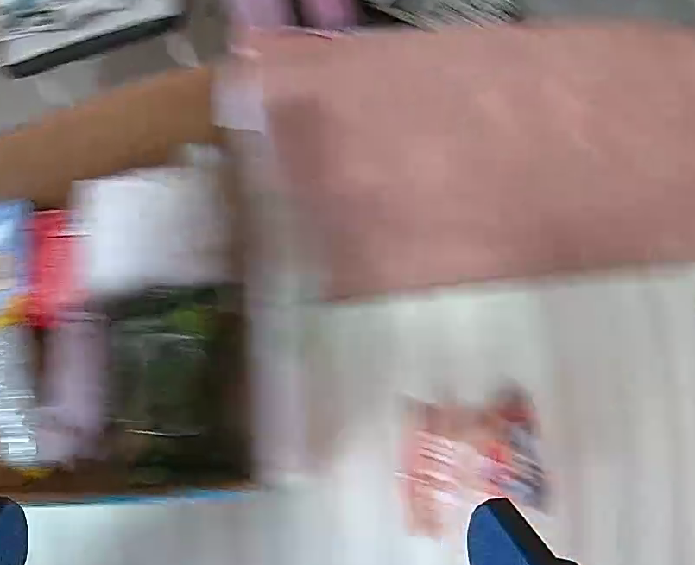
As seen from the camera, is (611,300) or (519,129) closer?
(611,300)

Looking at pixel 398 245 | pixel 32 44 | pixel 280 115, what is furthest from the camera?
pixel 32 44

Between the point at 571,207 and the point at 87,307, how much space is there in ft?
1.137

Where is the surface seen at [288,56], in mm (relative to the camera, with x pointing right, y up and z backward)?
(-44, 198, -435)

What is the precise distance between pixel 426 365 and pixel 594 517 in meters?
0.154

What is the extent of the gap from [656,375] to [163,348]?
326 mm

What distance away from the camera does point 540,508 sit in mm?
301

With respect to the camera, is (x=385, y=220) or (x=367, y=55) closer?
(x=385, y=220)

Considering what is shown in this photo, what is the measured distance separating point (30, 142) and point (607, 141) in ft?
1.433

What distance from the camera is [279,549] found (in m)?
0.306

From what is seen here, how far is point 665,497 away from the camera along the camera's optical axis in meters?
0.295

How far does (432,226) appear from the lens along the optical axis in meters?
0.370

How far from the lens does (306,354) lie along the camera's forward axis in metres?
0.346

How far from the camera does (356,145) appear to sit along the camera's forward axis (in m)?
0.397

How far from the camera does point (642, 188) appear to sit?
368 millimetres

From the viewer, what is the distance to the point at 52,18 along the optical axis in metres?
0.865

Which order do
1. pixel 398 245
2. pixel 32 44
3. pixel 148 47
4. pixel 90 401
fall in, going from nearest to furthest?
1. pixel 90 401
2. pixel 398 245
3. pixel 32 44
4. pixel 148 47

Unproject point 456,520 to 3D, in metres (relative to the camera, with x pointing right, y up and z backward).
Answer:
(0.072, -0.143, -0.303)

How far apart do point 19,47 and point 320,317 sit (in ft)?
3.366

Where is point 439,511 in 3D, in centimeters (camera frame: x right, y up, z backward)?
(6.2, -13.9, -30.6)

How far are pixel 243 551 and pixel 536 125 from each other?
0.376m

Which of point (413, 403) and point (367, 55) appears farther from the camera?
point (367, 55)

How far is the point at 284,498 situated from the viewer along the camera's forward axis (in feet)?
1.037
